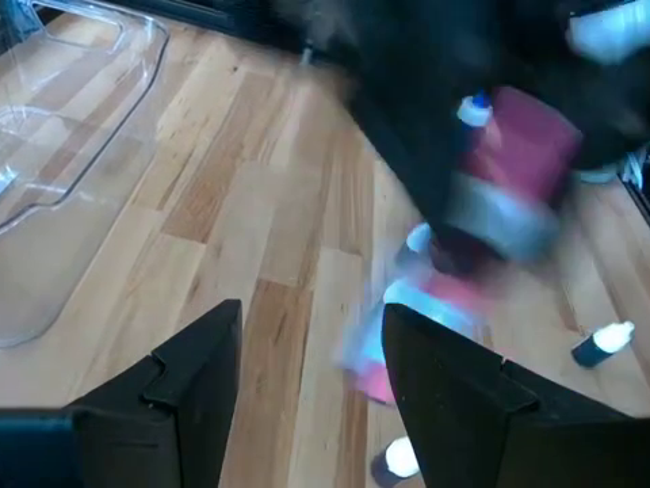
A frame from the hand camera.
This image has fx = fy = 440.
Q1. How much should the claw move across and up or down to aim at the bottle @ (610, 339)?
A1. Right by 8.9 inches and down by 4.4 inches

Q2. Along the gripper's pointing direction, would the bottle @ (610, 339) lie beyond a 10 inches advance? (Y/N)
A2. N

